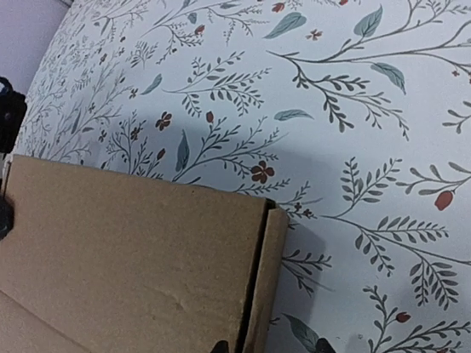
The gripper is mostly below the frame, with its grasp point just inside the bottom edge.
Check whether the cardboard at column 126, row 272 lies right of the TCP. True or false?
False.
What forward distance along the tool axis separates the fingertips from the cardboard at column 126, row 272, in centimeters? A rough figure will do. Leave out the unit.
3
